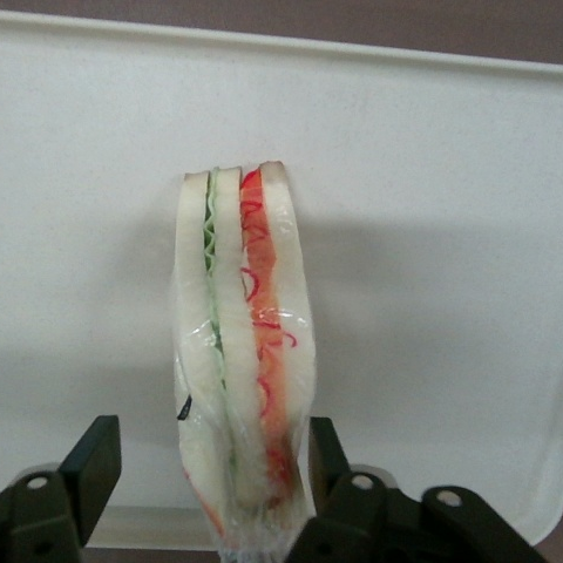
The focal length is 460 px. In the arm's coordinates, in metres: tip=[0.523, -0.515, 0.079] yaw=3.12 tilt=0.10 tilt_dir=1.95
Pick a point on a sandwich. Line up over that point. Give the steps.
Sandwich: at (241, 352)
Spot straight below the gripper: (216, 433)
Gap right in the image ≈ 0.009 m
Gap up in the image ≈ 0.035 m
Image right, in the arm's axes = (cos(yaw), sin(yaw)) = (cos(3.12), sin(3.12)) = (-1.000, 0.022)
Image up, in the arm's axes = (-sin(yaw), cos(yaw)) = (-0.022, -1.000)
Move = gap right × image right + gap up × image up = 0.009 × (-1.000, 0.022) + 0.035 × (-0.022, -1.000) = (-0.010, -0.035) m
Goal = tip + move = (0.523, -0.515) + (-0.010, -0.035) = (0.513, -0.550) m
Length of the move = √((-0.010)² + (-0.035)²) = 0.036 m
Already lined up (within 0.02 m)? 0.036 ≥ 0.02, so no
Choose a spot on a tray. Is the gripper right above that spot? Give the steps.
Tray: at (13, 233)
Spot straight below the gripper: (216, 433)
Gap right in the image ≈ -0.095 m
Gap up in the image ≈ 0.063 m
Image right, in the arm's axes = (cos(yaw), sin(yaw)) = (cos(3.12), sin(3.12)) = (-1.000, 0.022)
Image up, in the arm's axes = (-sin(yaw), cos(yaw)) = (-0.022, -1.000)
Move = gap right × image right + gap up × image up = -0.095 × (-1.000, 0.022) + 0.063 × (-0.022, -1.000) = (0.094, -0.065) m
Goal = tip + move = (0.523, -0.515) + (0.094, -0.065) = (0.617, -0.580) m
Length of the move = √(0.094² + (-0.065)²) = 0.114 m
Lined up (within 0.02 m)? 0.114 ≥ 0.02, so no
